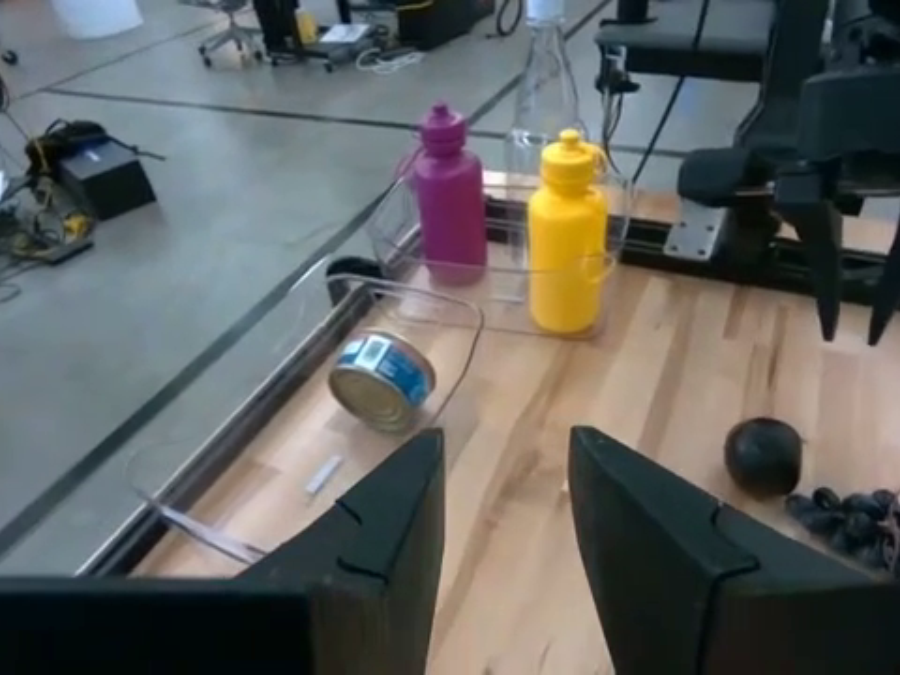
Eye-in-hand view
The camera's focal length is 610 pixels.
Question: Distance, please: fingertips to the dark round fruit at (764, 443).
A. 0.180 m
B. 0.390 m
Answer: B

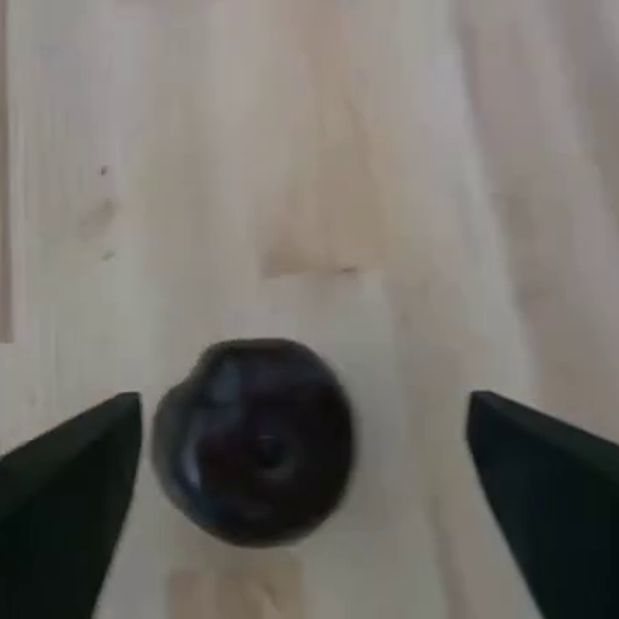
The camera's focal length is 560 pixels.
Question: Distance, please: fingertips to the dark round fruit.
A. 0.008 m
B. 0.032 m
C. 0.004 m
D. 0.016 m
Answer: B

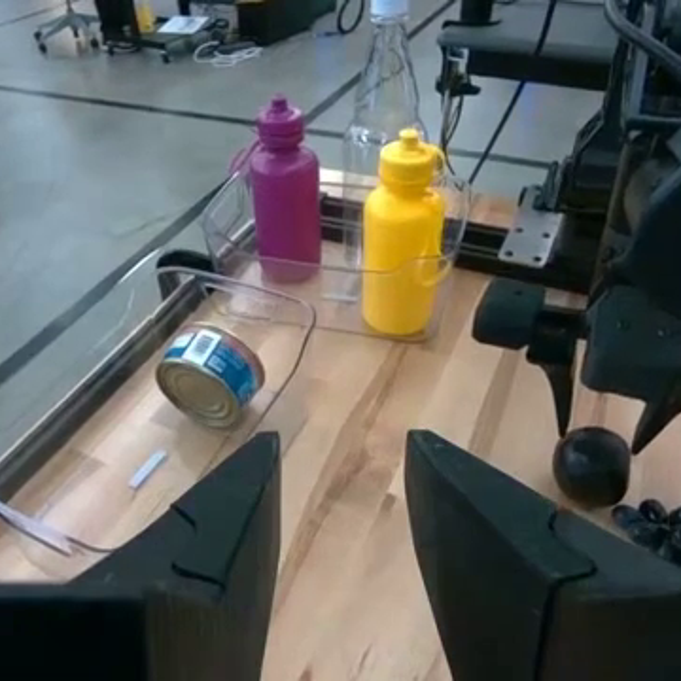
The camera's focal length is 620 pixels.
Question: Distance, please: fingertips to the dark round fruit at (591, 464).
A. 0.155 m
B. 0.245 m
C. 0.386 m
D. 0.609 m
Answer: C

